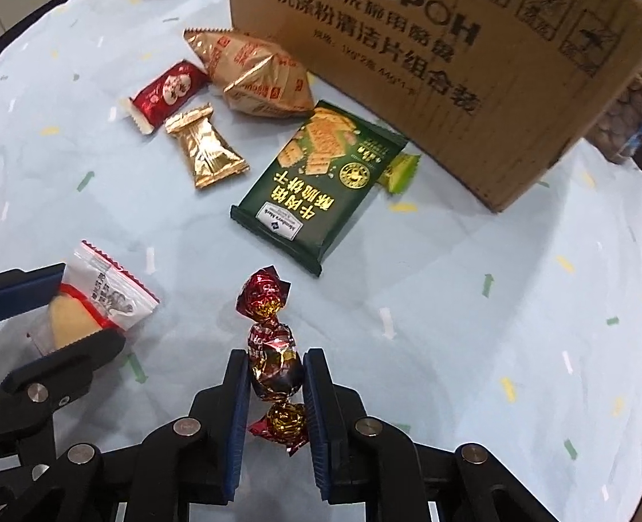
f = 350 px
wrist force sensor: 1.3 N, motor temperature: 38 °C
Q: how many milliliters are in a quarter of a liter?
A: a quarter of a liter is 250 milliliters.
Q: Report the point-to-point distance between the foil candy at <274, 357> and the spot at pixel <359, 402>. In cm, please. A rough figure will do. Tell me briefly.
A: About 3 centimeters apart.
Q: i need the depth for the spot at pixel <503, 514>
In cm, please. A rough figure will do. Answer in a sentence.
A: The spot at pixel <503, 514> sits about 6 centimeters away.
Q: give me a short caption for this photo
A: robot grippers reaching for wrapped snacks on a light blue table cover.
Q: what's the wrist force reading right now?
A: the wrist force sensor reads 1.3 N.
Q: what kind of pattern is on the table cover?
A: scattered little confetti-like flecks
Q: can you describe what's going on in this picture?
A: a table with a pale blue cover has a bunch of wrapped snacks and candies scattered on it, with a cardboard box at the back. black gripper jaws are on either side of a shiny twist-wrapped candy near the bottom. another gripper on the left is by a clear packet with something pale inside.
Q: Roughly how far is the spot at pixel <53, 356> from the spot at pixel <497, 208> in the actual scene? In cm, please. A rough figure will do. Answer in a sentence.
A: My estimate is 23 centimeters.
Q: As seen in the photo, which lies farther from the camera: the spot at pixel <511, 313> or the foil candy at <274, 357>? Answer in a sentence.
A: The spot at pixel <511, 313> is farther.
